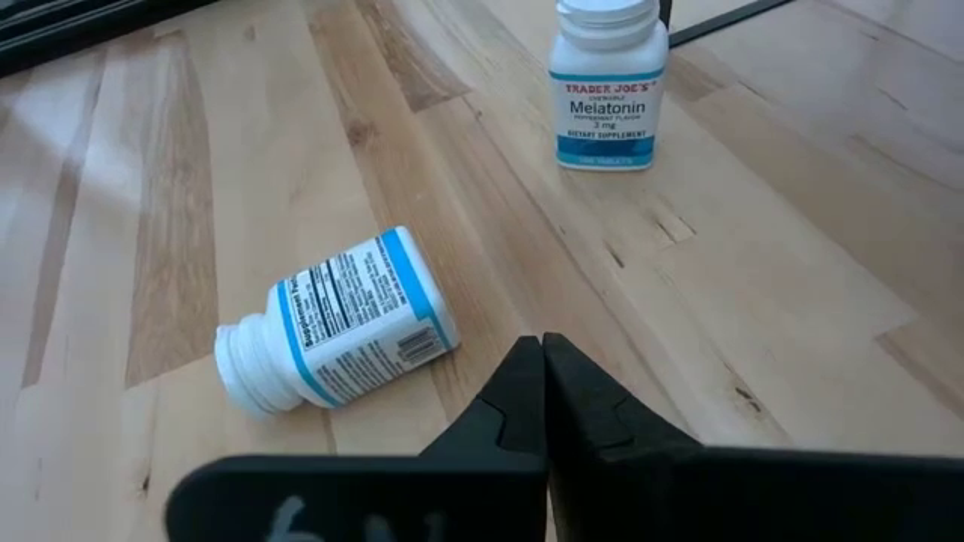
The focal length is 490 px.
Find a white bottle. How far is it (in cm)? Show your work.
Location: (610, 51)
Opposite edges: (552, 85), (661, 85)
Size in pixels = 661 - 552 = 109 px
Real size ~ 4.7 cm
Depth = focal length * real size / size in pixels = 490 * 4.7 / 109 = 21.1 cm
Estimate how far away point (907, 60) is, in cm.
25.8
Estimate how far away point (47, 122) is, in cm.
38.3
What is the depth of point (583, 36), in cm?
19.2
